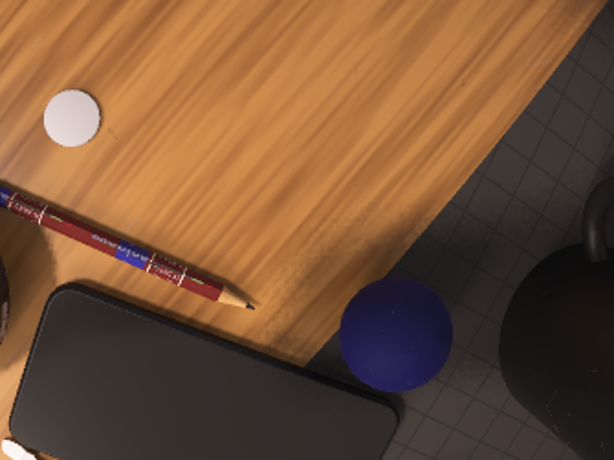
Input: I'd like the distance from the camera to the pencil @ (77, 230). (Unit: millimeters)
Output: 217 mm
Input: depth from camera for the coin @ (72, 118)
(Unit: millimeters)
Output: 216 mm
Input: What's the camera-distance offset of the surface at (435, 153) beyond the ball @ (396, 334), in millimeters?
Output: 36 mm
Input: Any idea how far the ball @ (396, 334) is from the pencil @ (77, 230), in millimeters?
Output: 119 mm
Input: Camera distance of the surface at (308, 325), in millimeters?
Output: 246 mm
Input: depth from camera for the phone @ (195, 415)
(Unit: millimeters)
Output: 235 mm
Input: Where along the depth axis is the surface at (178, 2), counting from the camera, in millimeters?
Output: 219 mm
